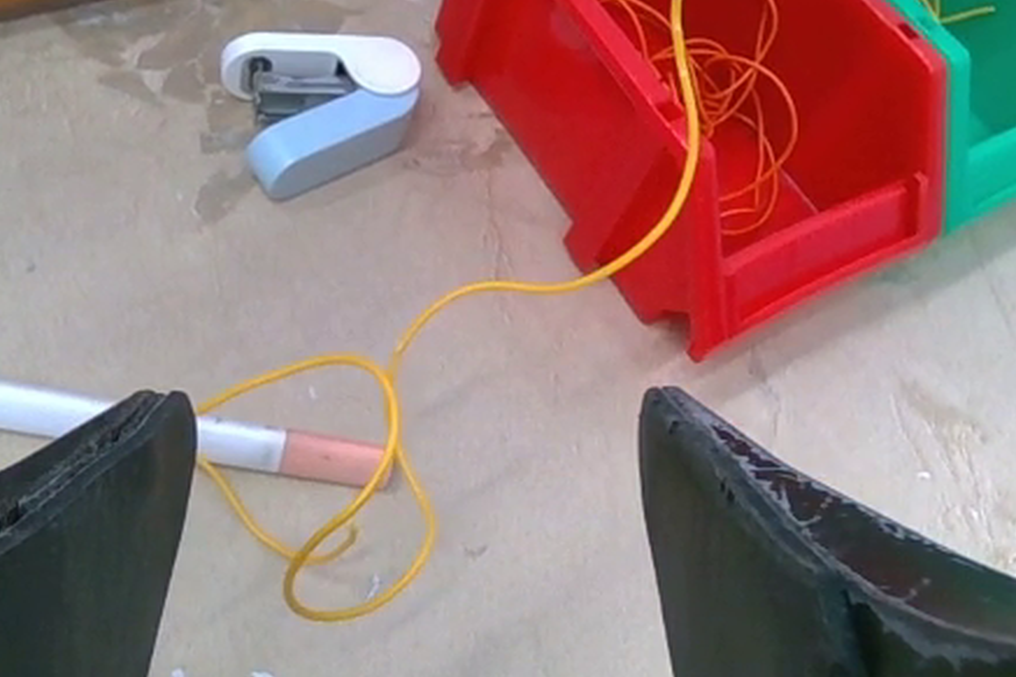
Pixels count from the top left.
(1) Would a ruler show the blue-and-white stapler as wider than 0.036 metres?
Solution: yes
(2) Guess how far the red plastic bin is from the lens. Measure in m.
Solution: 0.333
